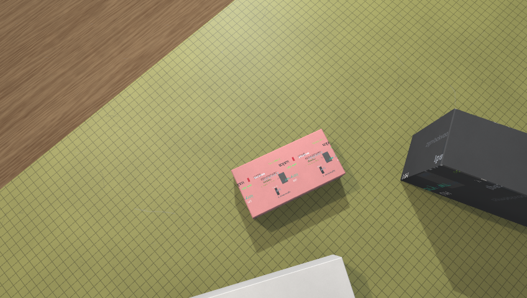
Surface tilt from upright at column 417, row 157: 0°
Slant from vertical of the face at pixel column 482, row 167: 90°
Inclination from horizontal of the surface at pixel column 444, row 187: 90°
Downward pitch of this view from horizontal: 75°
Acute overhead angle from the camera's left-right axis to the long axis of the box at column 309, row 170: 25°
